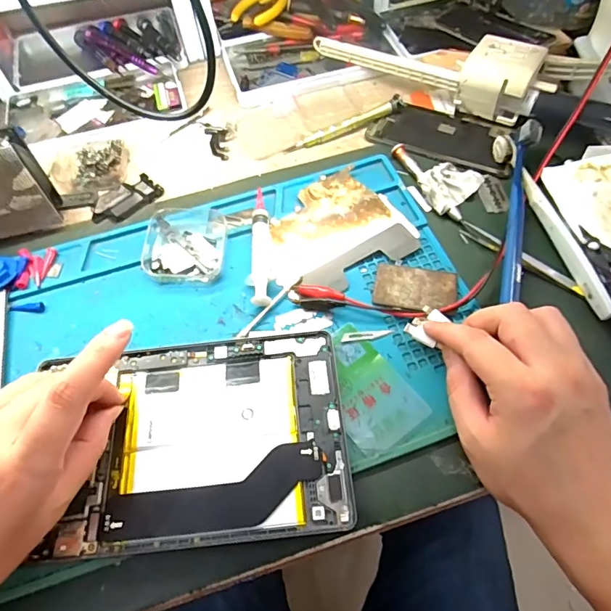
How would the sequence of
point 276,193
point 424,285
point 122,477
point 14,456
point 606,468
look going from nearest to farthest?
point 14,456 < point 606,468 < point 122,477 < point 424,285 < point 276,193

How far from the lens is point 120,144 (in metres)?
0.428

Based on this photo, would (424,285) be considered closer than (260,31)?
Yes

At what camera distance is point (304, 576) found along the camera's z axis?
3.048 feet

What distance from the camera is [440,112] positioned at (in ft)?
1.477

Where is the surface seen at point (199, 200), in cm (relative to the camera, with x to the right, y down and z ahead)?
(-9.4, -9.4, 40.4)

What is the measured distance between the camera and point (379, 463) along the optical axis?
0.283 m

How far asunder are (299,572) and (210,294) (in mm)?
814

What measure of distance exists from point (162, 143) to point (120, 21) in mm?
203

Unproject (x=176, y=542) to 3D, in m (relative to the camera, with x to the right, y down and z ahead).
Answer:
(-0.074, 0.136, 0.260)

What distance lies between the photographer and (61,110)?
0.472 meters

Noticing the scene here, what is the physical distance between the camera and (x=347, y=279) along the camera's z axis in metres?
0.352

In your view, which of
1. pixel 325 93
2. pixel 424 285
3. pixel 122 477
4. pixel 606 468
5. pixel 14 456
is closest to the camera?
pixel 14 456

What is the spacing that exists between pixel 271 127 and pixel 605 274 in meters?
0.318

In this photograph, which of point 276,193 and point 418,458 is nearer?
point 418,458

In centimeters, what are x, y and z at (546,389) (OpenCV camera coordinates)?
(12.6, 4.4, 23.6)

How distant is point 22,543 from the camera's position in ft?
0.757

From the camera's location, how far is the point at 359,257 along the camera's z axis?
0.360m

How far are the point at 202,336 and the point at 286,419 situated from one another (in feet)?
0.298

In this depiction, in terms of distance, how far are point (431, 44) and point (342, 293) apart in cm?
32.8

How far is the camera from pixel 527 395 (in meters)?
0.237

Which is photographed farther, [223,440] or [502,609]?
[502,609]

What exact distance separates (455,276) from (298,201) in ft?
0.476
